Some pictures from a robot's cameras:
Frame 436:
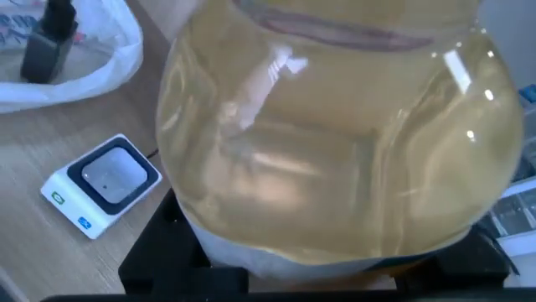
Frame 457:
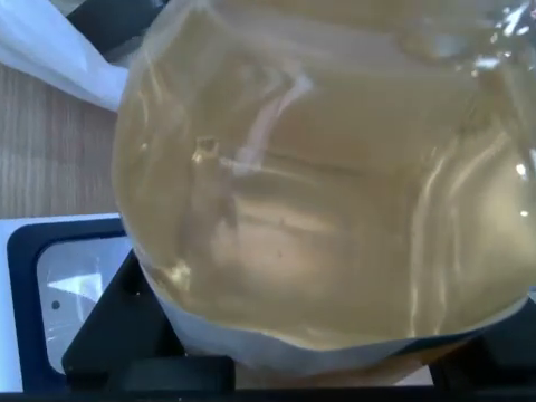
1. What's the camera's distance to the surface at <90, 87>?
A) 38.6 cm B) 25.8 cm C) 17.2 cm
B
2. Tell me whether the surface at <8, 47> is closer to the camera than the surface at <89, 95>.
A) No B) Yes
B
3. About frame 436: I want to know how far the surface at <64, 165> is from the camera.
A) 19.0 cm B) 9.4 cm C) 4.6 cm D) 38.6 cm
D
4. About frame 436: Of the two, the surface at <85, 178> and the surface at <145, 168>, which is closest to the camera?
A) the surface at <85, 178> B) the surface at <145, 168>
A
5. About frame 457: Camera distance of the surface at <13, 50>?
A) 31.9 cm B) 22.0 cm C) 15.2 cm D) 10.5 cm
B
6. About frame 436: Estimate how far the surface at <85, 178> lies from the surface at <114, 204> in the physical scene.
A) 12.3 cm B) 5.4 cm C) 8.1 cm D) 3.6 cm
B
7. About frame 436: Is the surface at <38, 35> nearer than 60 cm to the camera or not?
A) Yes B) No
A
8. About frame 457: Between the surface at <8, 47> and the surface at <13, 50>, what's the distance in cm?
0.3 cm
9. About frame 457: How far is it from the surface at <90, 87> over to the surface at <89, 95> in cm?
0.9 cm
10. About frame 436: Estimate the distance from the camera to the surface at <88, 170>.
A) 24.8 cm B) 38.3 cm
B
